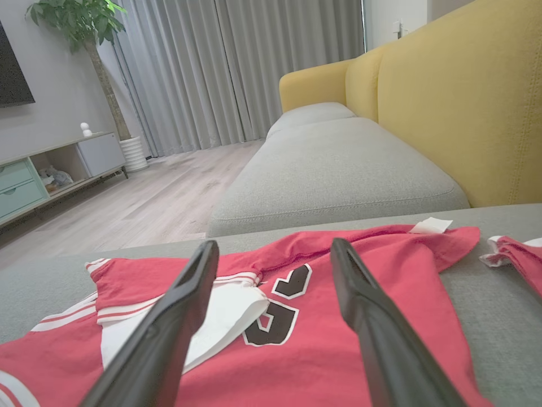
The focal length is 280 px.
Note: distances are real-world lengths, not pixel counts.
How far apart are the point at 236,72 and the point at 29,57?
1.949m

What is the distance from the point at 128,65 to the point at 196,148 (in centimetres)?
123.9

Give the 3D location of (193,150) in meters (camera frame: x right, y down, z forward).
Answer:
(-1.031, -0.705, 3.770)

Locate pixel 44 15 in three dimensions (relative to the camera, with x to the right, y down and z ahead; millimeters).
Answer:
(-2008, -1672, 2494)

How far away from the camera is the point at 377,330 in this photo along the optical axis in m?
0.068

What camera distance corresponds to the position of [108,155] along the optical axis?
2655mm

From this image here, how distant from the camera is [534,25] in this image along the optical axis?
40.6 centimetres

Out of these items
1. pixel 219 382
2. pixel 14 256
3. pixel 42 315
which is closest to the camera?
pixel 219 382

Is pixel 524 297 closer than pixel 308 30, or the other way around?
pixel 524 297

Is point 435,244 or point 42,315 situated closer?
point 435,244

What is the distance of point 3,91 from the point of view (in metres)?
2.032

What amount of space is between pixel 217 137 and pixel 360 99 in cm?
227.9

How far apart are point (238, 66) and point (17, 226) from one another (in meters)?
2.677

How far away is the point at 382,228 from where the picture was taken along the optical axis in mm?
313

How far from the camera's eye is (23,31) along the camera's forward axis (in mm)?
2321

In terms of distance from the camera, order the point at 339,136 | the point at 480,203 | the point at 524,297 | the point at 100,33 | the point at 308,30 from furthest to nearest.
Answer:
the point at 308,30 > the point at 100,33 > the point at 339,136 > the point at 480,203 > the point at 524,297

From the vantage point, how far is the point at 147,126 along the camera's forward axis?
371.3 cm

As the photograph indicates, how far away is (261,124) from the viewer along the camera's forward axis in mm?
3554

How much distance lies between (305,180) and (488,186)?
35.5 centimetres

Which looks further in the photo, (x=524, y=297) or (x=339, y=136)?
(x=339, y=136)

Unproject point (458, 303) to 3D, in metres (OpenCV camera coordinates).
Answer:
(0.154, 0.082, 0.219)

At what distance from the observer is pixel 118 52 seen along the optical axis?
3.430 m

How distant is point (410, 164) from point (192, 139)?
11.265 feet
